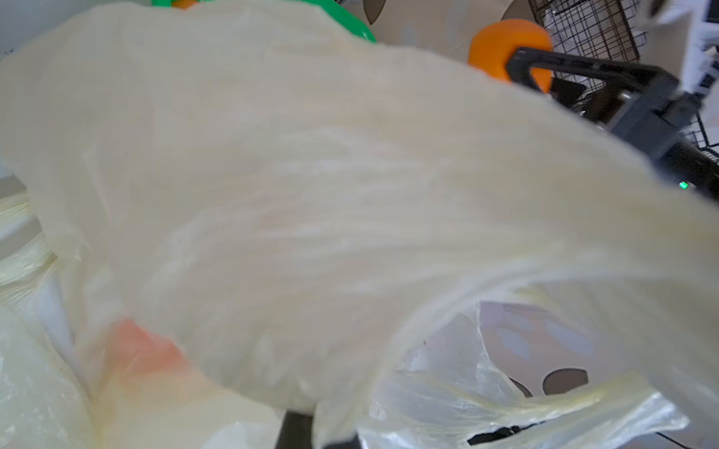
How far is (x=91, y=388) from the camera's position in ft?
0.816

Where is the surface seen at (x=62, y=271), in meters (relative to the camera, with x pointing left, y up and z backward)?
(0.236, -0.035, -0.241)

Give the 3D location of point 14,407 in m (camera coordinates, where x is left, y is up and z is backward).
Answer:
(0.246, -0.123, -0.217)

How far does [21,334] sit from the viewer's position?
223 mm

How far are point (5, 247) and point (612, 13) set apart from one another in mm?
731

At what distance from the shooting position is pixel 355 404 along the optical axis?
8.2 centimetres

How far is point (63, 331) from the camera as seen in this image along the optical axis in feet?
0.799

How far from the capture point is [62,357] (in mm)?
242

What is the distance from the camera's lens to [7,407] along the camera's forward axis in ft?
0.705

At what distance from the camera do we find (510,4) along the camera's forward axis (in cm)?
57.9

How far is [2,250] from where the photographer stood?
0.730ft

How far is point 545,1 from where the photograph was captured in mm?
499

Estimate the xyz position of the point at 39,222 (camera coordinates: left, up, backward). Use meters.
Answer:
(0.257, 0.001, -0.239)
